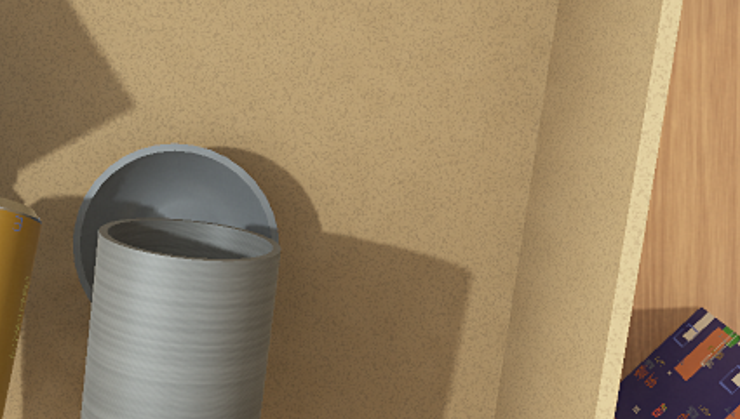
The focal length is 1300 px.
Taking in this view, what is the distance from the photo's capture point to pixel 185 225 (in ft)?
1.653

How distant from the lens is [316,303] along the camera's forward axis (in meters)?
0.570

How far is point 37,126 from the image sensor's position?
56.2 centimetres

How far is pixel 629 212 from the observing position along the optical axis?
346 millimetres

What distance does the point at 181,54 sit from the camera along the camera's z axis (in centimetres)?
55.8

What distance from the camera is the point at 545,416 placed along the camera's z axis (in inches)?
17.09

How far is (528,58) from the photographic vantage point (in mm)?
557

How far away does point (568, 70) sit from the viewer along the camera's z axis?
1.625ft

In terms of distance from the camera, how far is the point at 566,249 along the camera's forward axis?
0.439 meters
